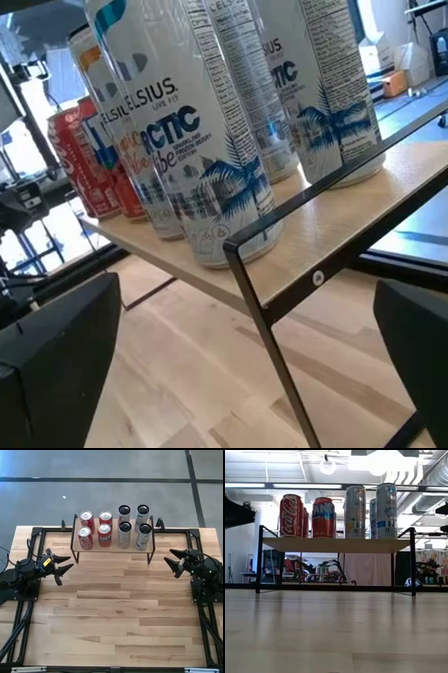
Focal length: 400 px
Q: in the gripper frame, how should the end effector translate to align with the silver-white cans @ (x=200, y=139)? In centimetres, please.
left by 2.0, up by 2.3
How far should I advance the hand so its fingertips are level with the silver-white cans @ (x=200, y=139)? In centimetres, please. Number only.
12.8
